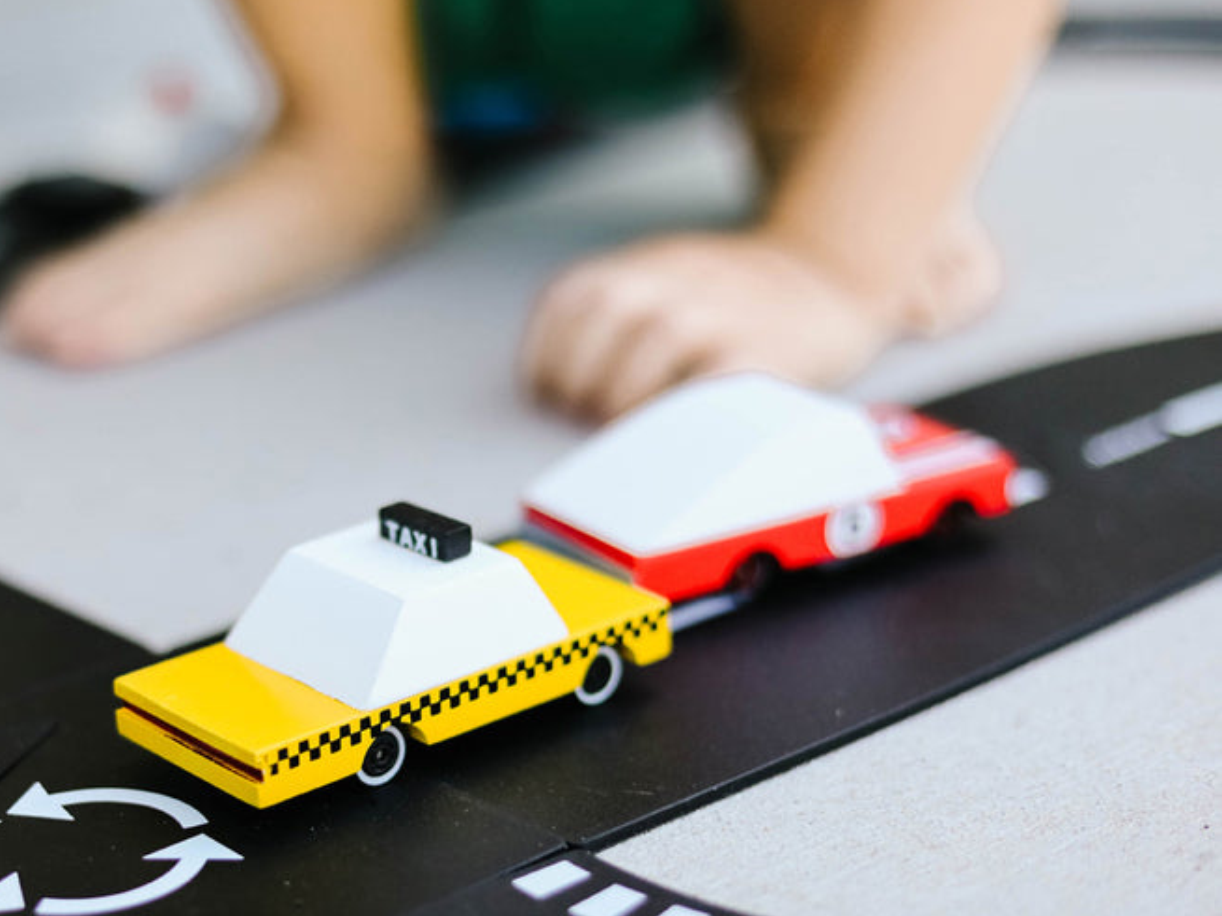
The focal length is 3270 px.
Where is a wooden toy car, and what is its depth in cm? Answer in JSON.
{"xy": [387, 655], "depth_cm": 45.8}
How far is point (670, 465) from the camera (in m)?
0.52
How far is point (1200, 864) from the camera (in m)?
0.45
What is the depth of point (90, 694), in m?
0.51
